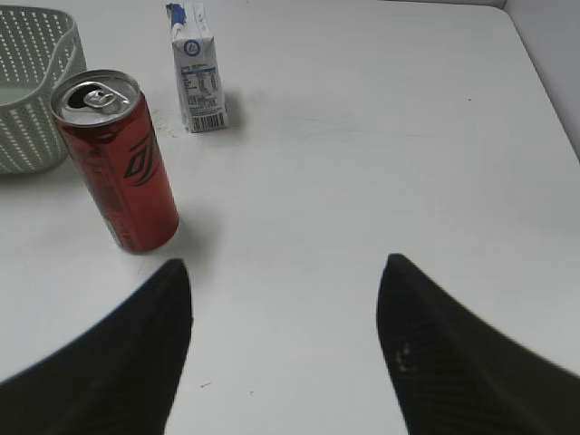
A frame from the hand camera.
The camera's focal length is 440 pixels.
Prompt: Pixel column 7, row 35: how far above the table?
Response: Its height is 63 millimetres.

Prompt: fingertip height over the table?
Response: The drop is 201 millimetres.

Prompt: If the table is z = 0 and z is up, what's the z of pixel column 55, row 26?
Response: It's 78 millimetres up.

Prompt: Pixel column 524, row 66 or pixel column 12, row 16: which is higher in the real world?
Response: It's pixel column 12, row 16.

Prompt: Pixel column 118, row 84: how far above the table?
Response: Its height is 139 millimetres.

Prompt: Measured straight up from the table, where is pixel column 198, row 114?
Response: It's 27 millimetres up.

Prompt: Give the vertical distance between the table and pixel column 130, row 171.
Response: Its height is 95 millimetres.

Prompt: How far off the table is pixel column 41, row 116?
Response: Its height is 73 millimetres.

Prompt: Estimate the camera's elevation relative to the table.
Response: The camera is at 311 millimetres.

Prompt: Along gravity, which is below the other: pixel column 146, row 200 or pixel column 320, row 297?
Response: It's pixel column 320, row 297.

